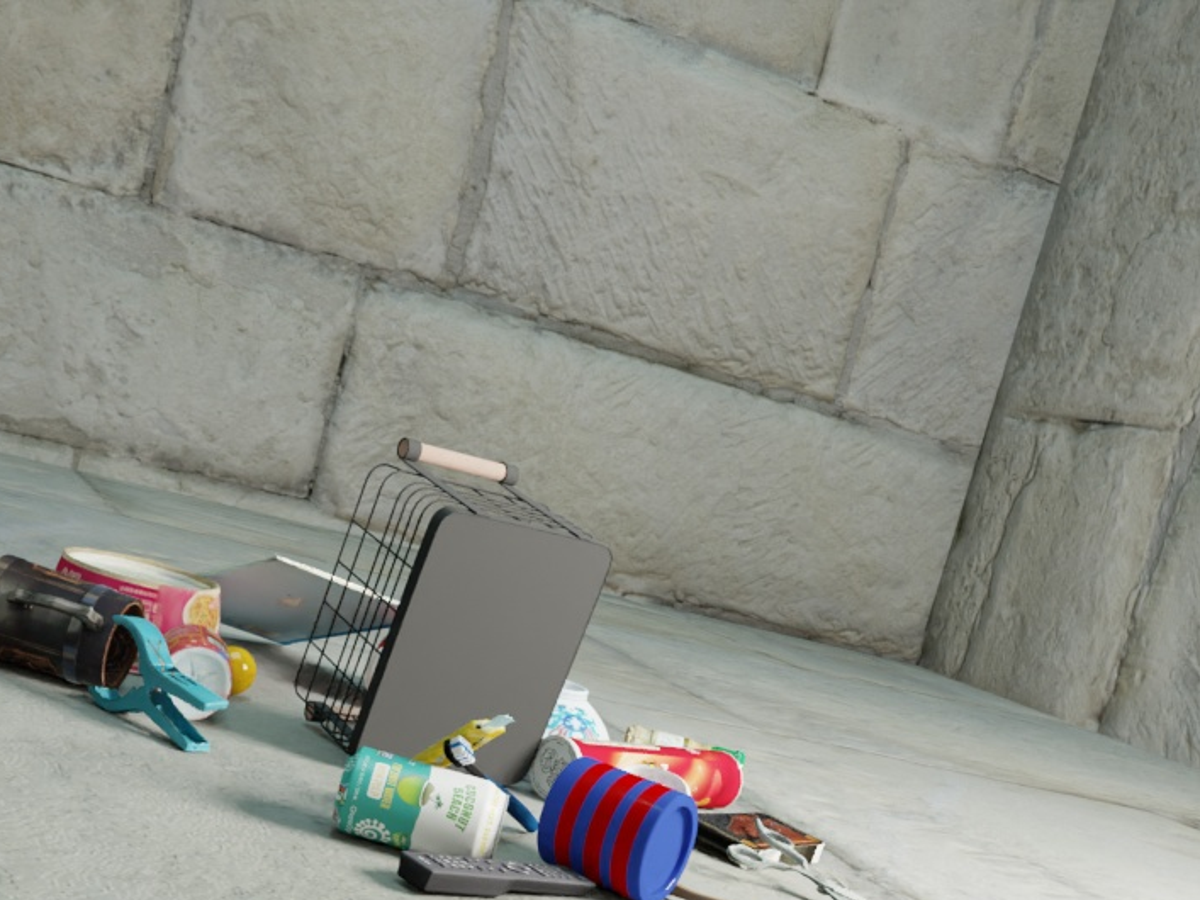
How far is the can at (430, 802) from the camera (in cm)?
96.1
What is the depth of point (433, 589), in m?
1.13
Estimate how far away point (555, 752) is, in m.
1.25
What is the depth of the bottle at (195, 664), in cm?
120.9
